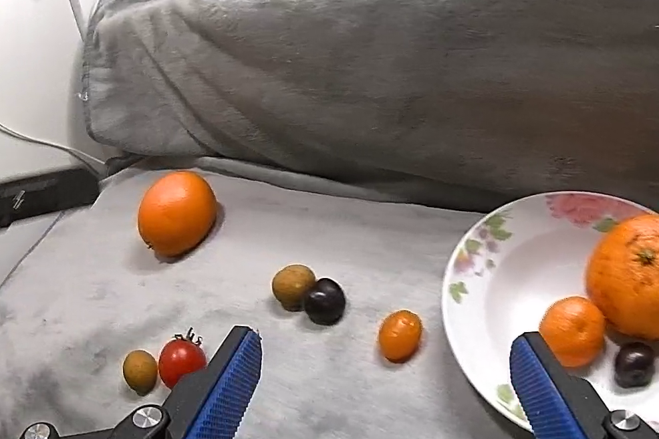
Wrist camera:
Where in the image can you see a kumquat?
398,335
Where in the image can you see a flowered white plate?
465,274
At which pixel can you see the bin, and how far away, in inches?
I can't tell, because I don't see any bin.
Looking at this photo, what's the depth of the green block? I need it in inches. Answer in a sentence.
I can't spot any green block.
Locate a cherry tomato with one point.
181,361
